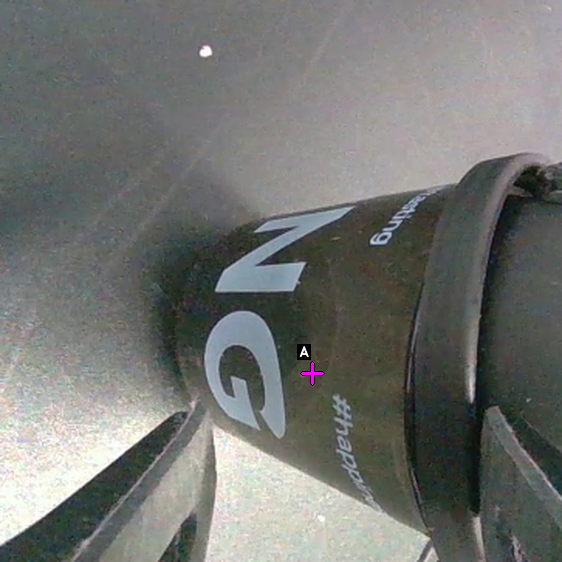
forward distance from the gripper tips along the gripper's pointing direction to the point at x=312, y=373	24 millimeters
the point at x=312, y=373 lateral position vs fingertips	7 millimeters left
